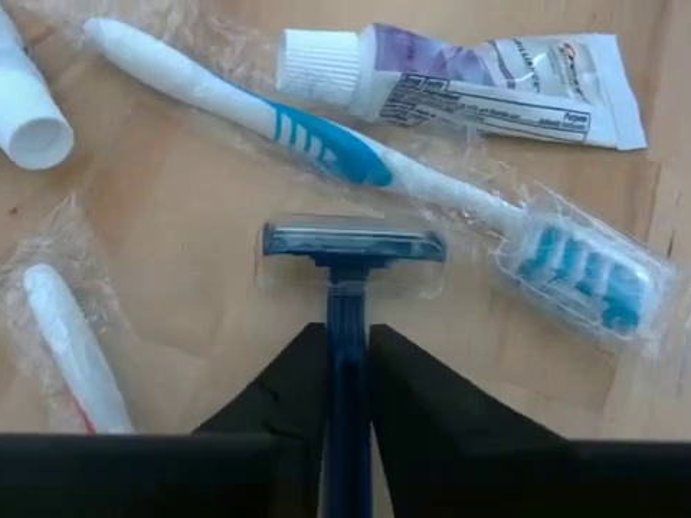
(1) Where along the depth axis is the wrapped disposable razor at column 350, row 266, counting from the camera?
a) 2.5 cm b) 10.7 cm c) 4.1 cm d) 6.6 cm
Solution: b) 10.7 cm
(2) The wrapped white-and-blue toothbrush at column 357, row 158 — depth?
a) 11.6 cm b) 44.2 cm c) 22.6 cm
Solution: a) 11.6 cm
(3) Let me know the depth of the surface at column 500, row 364.
a) 1.6 cm b) 3.0 cm c) 5.9 cm d) 11.5 cm
Solution: d) 11.5 cm
